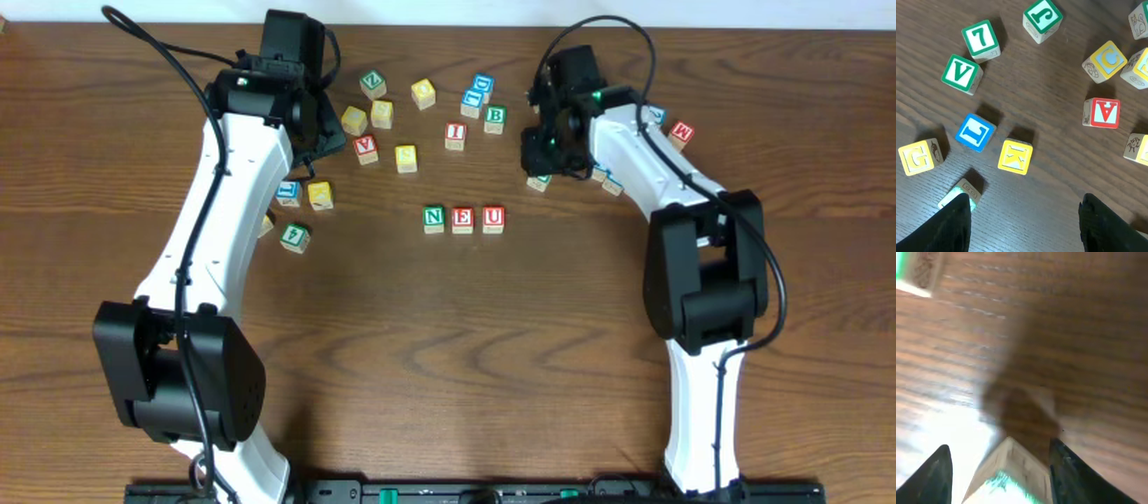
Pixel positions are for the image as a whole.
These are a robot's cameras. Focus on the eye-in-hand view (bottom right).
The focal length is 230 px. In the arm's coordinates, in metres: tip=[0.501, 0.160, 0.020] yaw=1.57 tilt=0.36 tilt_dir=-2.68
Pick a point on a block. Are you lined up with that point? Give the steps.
Block: at (1008, 475)
Where the gripper would land: (994, 456)
Error right in the image ≈ 0.008 m
Error up in the image ≈ -0.003 m
Image right, in the arm's axes = (cos(yaw), sin(yaw)) = (cos(1.57), sin(1.57)) = (0.001, 1.000)
Image up, in the arm's axes = (-sin(yaw), cos(yaw)) = (-1.000, 0.001)
Move = error right × image right + error up × image up = 0.008 × (0.001, 1.000) + (-0.003) × (-1.000, 0.001) = (0.003, 0.008) m
New position = tip + move = (0.501, 0.160) + (0.003, 0.008) = (0.504, 0.168) m
Distance to move = √(0.003² + 0.008²) = 0.009 m
Lined up (within 0.02 m)? 0.009 < 0.02, so yes
